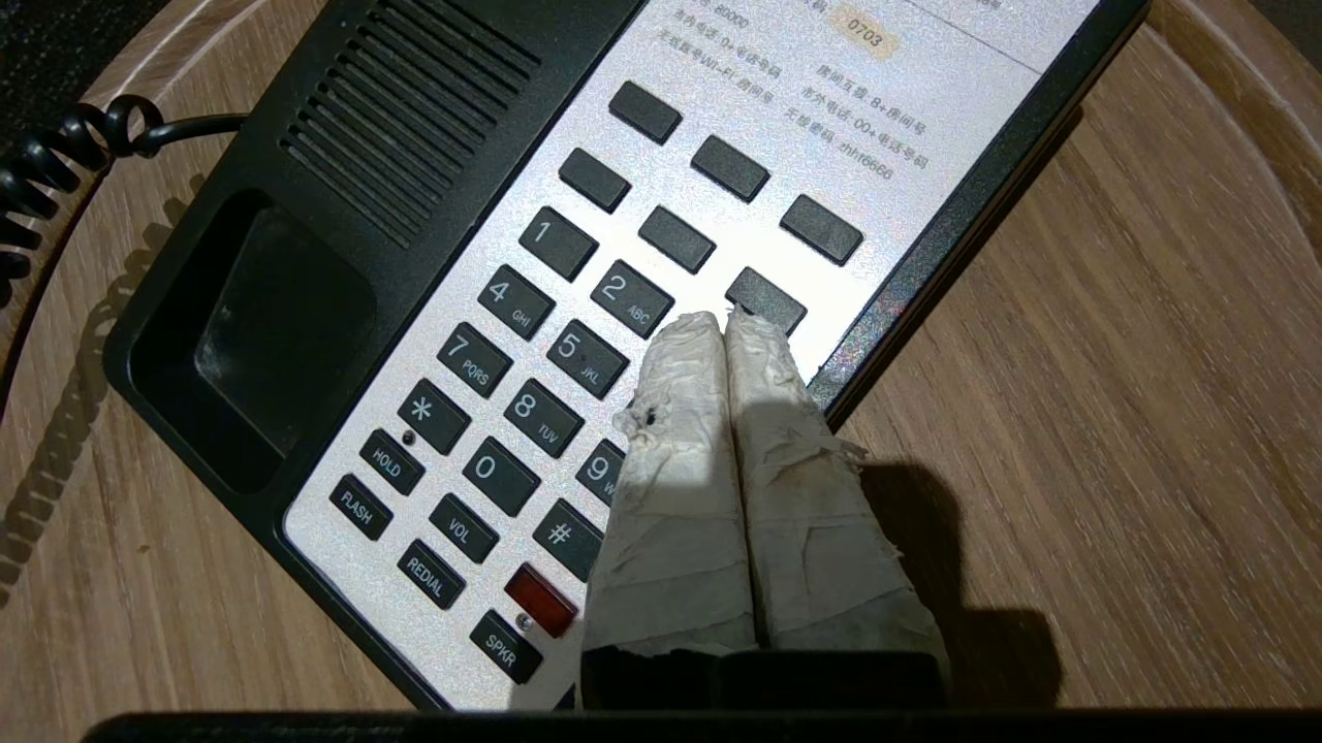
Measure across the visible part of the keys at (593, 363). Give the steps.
Actual span ~ 1.5 cm
Opposite edges: (559, 336), (616, 381)
Span in pixels = sqrt((616 - 559)**2 + (381 - 336)**2) = 73 px
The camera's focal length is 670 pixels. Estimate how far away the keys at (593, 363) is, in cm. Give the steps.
Depth = focal length * actual span / span in pixels = 670 * 1.5 / 73 = 13.8 cm
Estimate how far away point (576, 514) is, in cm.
13.6
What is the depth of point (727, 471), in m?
0.086
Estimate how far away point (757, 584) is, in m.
0.076
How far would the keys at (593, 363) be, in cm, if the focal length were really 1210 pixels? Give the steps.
Depth = focal length * actual span / span in pixels = 1210 * 1.5 / 73 = 24.9 cm
